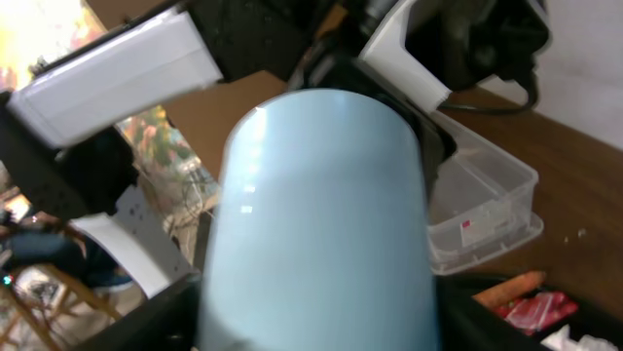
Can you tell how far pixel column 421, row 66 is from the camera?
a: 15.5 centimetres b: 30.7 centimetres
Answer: a
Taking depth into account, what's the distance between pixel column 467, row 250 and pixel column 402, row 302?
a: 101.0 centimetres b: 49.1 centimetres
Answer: b
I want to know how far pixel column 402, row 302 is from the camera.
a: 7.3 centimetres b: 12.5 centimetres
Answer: a
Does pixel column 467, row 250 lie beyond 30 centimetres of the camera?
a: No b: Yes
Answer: b
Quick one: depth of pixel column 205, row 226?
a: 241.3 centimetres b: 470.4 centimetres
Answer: a
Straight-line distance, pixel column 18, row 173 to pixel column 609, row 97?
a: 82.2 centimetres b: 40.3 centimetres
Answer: a
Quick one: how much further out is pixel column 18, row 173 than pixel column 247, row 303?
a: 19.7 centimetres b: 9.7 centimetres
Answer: a
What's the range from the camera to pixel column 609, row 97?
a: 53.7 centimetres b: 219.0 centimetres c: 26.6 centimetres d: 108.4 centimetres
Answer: a
